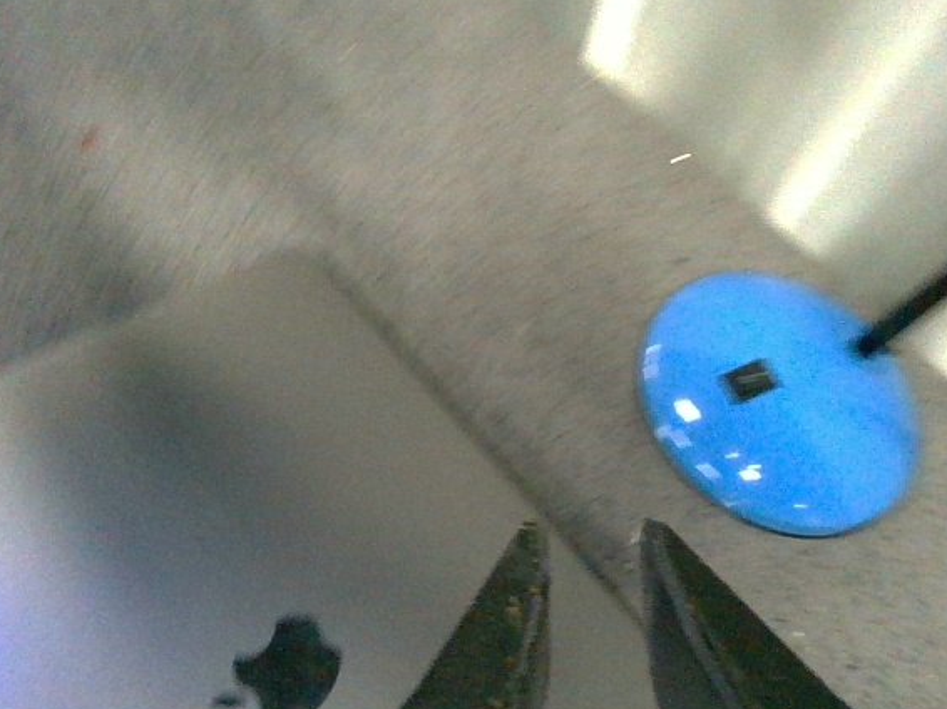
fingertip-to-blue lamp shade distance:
212 mm
